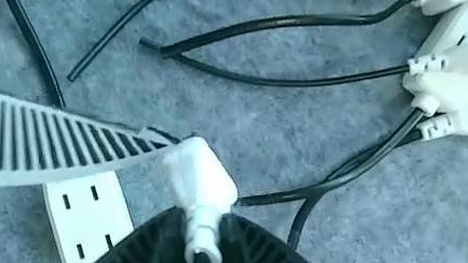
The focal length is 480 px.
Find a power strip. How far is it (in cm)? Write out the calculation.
Location: (89, 226)
Endpoints: (53, 232), (127, 210)
Size in pixels = sqrt((127 - 53)**2 + (232 - 210)**2) = 77 px
True size ~ 3.0 cm
Distance from the camera = focal length * true size / size in pixels = 480 * 3.0 / 77 = 18.7 cm
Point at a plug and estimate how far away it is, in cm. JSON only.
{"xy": [199, 177], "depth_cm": 12.8}
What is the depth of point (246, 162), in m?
0.228
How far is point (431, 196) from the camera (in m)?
0.243
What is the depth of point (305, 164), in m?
0.233
